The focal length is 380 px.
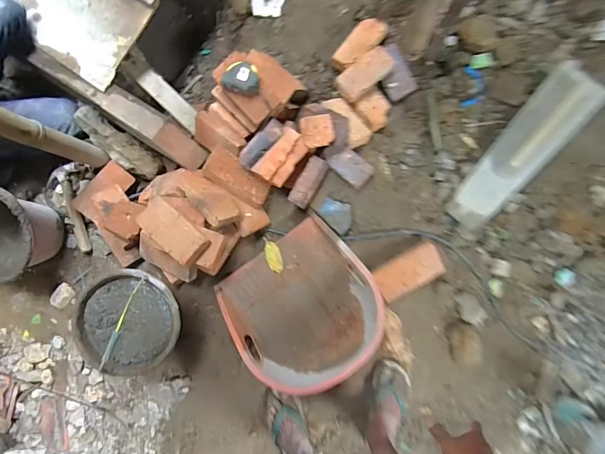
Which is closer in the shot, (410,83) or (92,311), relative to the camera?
(92,311)

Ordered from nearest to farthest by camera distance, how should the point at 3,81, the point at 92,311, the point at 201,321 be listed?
the point at 92,311, the point at 201,321, the point at 3,81

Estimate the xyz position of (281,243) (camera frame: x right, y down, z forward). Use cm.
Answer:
(-7.1, 5.2, 117.7)

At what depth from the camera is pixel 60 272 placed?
1278mm

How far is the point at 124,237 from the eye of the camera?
1.12 meters

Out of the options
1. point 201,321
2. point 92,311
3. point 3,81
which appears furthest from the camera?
point 3,81

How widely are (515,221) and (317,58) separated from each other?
0.80 metres

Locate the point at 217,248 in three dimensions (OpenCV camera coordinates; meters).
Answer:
(-0.238, 0.061, 1.034)

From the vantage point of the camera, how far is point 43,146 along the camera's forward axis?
99.0 cm

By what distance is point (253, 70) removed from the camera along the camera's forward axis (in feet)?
3.39

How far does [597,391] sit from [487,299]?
0.40 metres

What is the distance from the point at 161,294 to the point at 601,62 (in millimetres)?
1476

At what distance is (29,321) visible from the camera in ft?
4.25

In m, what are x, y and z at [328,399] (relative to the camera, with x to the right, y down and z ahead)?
(0.079, 0.541, 1.188)

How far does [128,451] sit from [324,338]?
77.9 centimetres

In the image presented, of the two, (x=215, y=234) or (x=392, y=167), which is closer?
(x=215, y=234)

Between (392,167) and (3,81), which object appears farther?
(3,81)

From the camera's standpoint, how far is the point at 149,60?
1.29m

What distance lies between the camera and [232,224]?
115.0cm

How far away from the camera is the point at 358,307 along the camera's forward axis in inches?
44.18

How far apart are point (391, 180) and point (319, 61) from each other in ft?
1.51

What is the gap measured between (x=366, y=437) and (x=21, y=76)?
1.76 metres

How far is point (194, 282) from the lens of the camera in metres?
1.17
